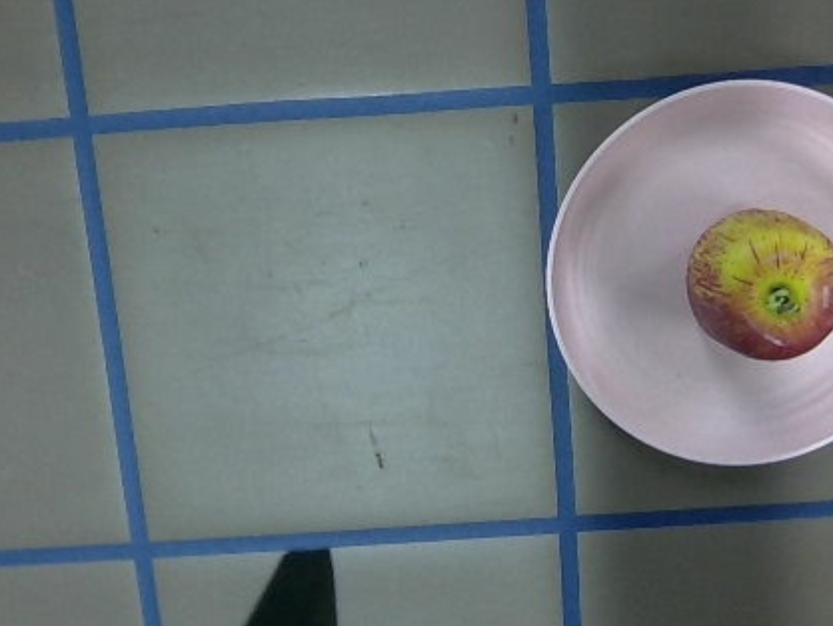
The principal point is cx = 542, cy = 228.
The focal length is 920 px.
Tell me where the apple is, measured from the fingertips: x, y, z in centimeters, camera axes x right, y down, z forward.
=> (9.1, -3.4, 26.2)
